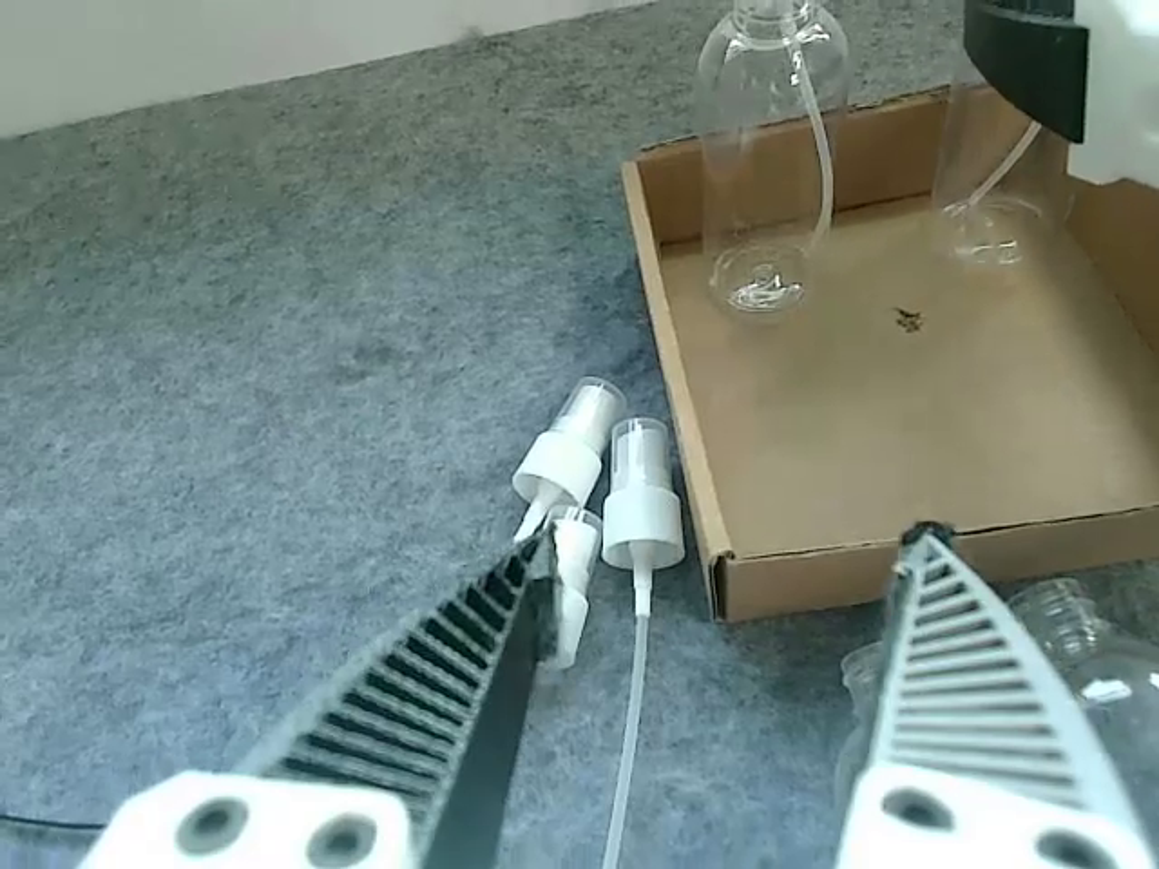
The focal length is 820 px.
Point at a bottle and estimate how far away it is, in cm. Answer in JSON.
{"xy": [774, 58], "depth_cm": 21.3}
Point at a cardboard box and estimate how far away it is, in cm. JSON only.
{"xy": [842, 424], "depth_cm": 25.1}
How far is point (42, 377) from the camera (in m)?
0.321
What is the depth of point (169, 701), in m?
0.237
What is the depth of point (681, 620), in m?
0.226
